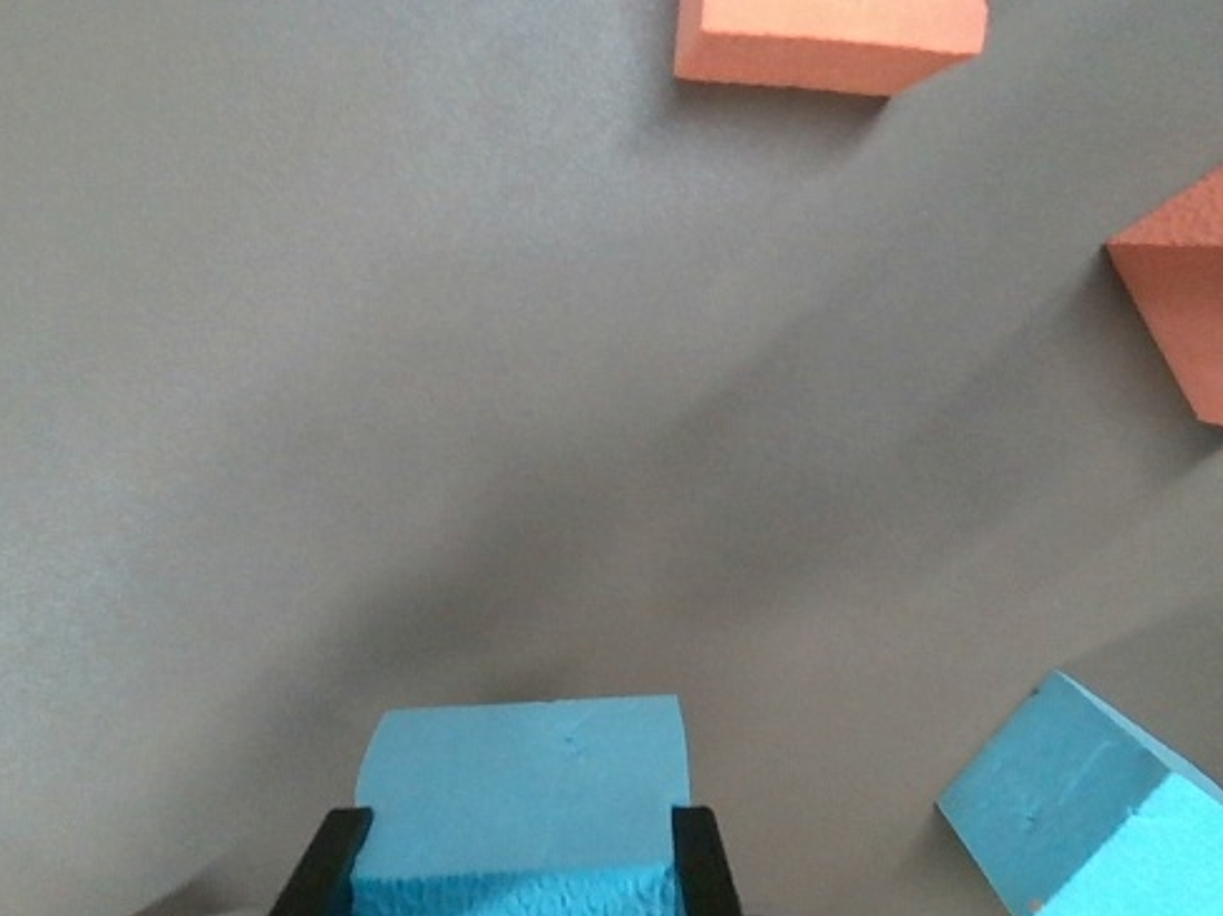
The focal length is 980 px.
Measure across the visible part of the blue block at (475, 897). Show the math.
Physical span ≈ 4.4 cm
Edge pixels: (356, 897), (675, 897)
Span in pixels = 675 - 356 = 319 px
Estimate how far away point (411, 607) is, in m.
0.293
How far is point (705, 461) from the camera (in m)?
0.282
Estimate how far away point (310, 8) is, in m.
0.249
